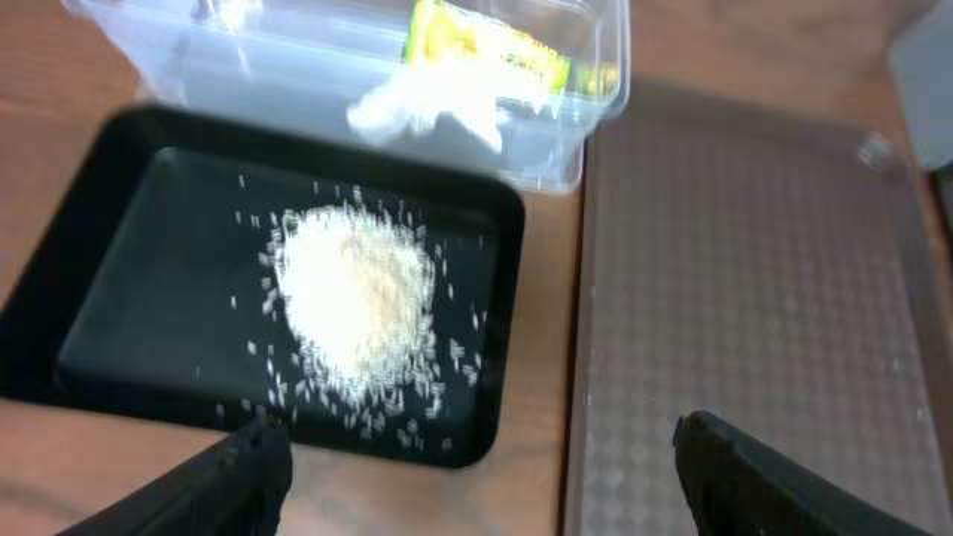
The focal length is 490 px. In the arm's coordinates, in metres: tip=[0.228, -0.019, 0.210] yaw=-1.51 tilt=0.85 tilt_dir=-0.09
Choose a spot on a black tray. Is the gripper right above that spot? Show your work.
Black tray: at (127, 335)
Spot straight below the gripper: (413, 453)
Offset right in the picture ≈ -0.178 m
Offset up in the picture ≈ 0.063 m
Picture right, in the arm's axes = (cos(yaw), sin(yaw)) = (cos(-1.51), sin(-1.51)) = (0.061, -0.998)
Picture up, in the arm's axes = (-sin(yaw), cos(yaw)) = (0.998, 0.061)
Move = offset right · picture right + offset up · picture up = -0.178 · (0.061, -0.998) + 0.063 · (0.998, 0.061) = (0.052, 0.181) m
Goal = tip + move = (0.228, -0.019) + (0.052, 0.181) = (0.280, 0.162) m
Length of the move = √(0.052² + 0.181²) = 0.188 m
Lined up (within 0.02 m)? 0.188 ≥ 0.02, so no
